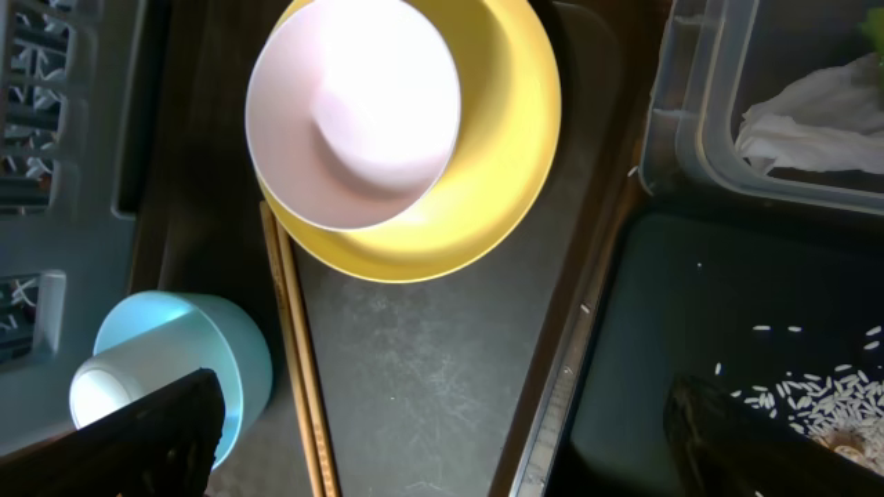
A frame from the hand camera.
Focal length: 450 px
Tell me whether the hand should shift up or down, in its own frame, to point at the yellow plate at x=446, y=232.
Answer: down
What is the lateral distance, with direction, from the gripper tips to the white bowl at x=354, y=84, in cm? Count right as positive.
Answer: -5.0
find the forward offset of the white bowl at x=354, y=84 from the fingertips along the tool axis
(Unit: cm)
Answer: 20.4
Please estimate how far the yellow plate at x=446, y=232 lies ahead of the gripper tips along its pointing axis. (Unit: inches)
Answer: 6.8
